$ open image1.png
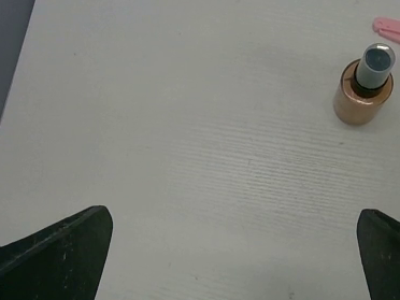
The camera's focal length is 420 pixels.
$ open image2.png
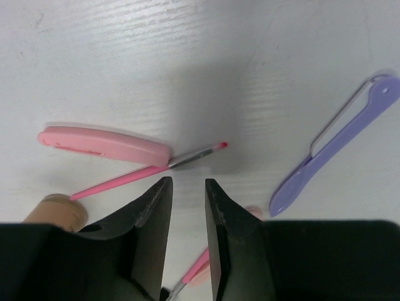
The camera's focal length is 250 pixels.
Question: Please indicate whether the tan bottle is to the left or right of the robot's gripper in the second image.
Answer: left

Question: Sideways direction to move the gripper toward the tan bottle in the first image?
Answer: right

